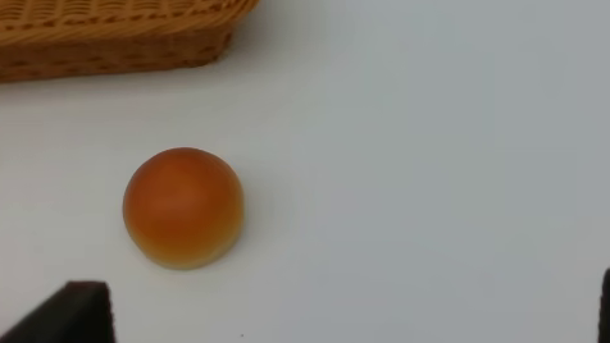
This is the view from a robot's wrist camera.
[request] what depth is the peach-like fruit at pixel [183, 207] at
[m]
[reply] 0.411 meters, roughly.
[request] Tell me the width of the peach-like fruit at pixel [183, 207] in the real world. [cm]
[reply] Close to 6.6 centimeters.
